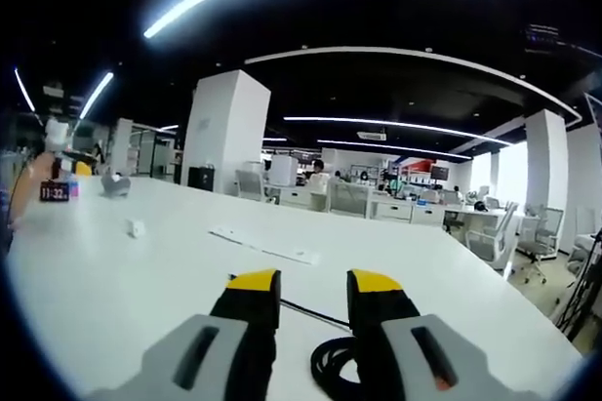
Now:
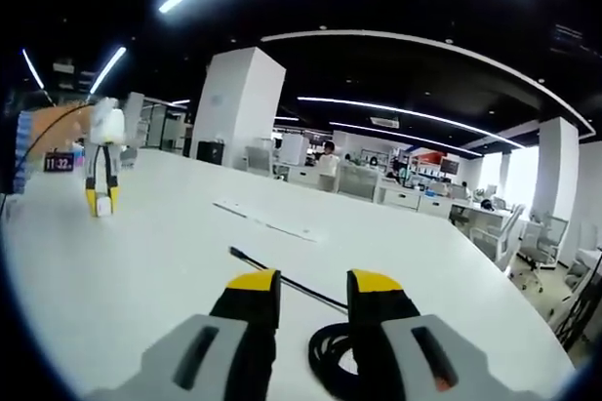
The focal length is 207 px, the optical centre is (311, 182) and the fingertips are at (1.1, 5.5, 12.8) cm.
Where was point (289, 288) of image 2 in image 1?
[287, 309]
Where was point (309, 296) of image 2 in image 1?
[307, 315]
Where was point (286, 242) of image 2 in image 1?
[282, 266]
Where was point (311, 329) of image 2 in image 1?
[312, 347]
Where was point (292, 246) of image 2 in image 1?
[287, 269]
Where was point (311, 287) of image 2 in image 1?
[309, 307]
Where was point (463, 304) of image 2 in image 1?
[460, 308]
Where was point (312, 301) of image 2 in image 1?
[311, 320]
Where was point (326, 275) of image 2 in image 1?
[323, 295]
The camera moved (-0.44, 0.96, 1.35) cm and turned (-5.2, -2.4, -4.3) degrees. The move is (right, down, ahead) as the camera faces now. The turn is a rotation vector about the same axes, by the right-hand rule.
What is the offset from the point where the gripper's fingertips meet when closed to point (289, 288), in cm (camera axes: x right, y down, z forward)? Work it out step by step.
In image 1: (287, 309)
Lens distortion: too large to triangulate
Depth by eye ~ 23.3 cm
Right of the camera ~ -2.8 cm
Down from the camera ~ 13.2 cm
Offset = (right, down, depth) - fingertips = (-2.8, 13.2, 23.3) - (1.1, 5.5, 12.8) = (-3.9, 7.7, 10.5) cm
Between the fingers? no
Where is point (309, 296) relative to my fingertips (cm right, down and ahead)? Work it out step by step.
In image 1: (307, 315)
Lens distortion: too large to triangulate
Depth by eye ~ 22.5 cm
Right of the camera ~ -0.2 cm
Down from the camera ~ 13.9 cm
Offset = (right, down, depth) - fingertips = (-0.2, 13.9, 22.5) - (1.1, 5.5, 12.8) = (-1.3, 8.4, 9.7) cm
Between the fingers? no
